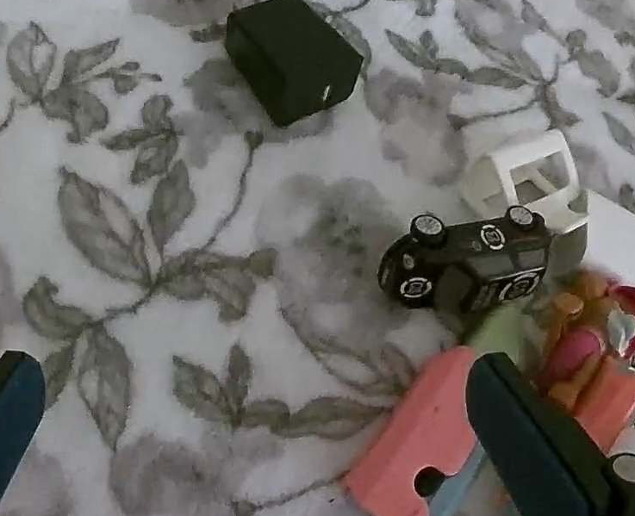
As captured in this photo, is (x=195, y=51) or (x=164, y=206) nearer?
(x=164, y=206)

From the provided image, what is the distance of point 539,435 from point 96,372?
14.8 cm

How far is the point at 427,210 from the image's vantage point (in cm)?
22.8

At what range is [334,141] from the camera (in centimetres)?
22.9

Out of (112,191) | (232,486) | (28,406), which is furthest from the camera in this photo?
(112,191)

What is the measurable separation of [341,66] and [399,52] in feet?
0.198

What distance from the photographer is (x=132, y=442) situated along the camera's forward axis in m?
0.170

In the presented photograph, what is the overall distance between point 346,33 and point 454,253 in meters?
0.133

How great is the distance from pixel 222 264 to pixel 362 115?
9.7cm

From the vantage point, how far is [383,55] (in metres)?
0.253

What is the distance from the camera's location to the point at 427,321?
0.211 m

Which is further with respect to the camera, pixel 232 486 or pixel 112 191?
pixel 112 191

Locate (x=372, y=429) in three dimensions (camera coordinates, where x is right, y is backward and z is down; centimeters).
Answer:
(2.2, -19.2, 6.4)

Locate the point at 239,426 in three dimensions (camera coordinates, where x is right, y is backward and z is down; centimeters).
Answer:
(-2.7, -18.1, 6.1)

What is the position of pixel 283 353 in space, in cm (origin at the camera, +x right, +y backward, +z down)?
(-1.2, -19.4, 3.5)

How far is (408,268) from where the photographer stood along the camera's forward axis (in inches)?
7.42

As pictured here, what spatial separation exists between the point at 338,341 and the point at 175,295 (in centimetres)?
6.3

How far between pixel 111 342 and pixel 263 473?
0.072 m

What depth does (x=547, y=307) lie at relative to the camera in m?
0.205

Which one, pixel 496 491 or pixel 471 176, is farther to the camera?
pixel 471 176

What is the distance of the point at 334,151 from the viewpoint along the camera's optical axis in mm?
227

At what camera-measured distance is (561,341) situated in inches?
7.55

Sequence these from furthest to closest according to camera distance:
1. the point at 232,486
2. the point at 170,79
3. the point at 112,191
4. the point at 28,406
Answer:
1. the point at 170,79
2. the point at 112,191
3. the point at 232,486
4. the point at 28,406
